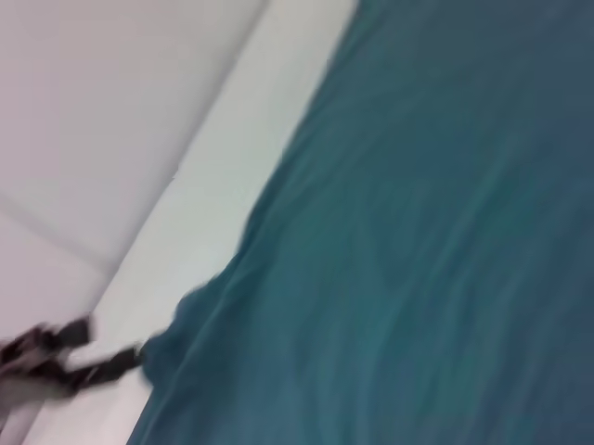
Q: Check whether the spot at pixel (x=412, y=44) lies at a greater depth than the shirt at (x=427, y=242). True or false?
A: true
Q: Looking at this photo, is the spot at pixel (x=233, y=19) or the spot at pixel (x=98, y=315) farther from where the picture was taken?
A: the spot at pixel (x=233, y=19)
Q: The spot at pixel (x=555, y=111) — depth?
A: 36.7 centimeters
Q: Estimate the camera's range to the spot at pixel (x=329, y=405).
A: 36.7 centimeters
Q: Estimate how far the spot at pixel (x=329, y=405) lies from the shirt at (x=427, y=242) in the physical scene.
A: 12.7 centimeters
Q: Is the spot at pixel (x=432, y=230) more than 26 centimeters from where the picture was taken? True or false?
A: true
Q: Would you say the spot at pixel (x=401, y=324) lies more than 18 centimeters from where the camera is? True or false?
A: true
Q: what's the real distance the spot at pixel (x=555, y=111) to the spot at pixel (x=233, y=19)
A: 68.9 centimeters
